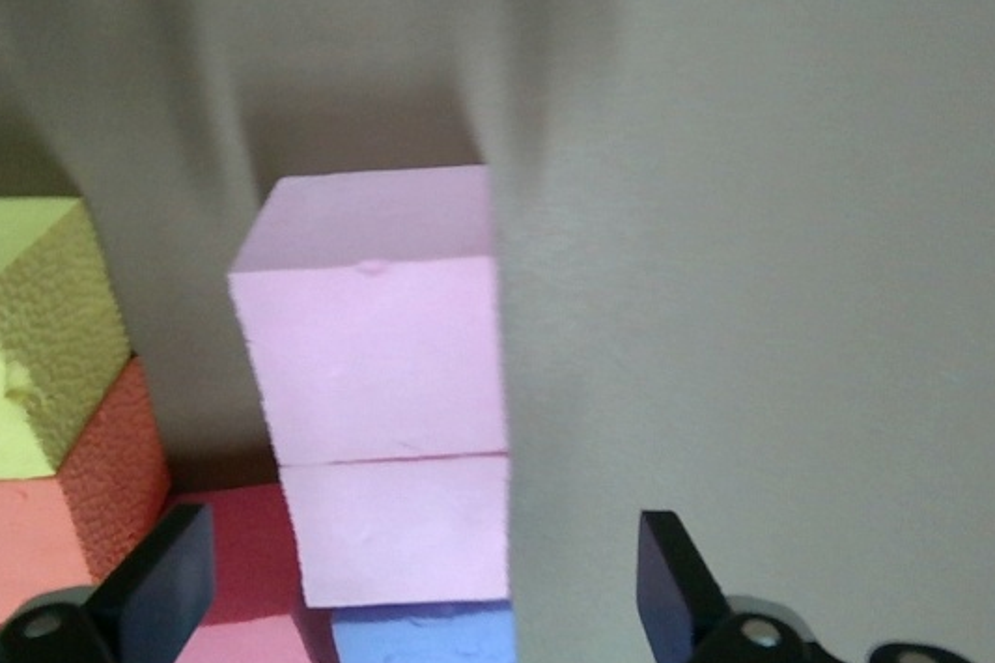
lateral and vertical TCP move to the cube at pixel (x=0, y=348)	0.104 m left / 0.043 m up.
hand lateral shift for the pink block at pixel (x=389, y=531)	0.012 m left.
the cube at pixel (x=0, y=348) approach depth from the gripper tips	0.013 m.
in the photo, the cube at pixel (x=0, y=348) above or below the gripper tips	Above.
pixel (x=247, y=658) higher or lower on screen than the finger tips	Lower.
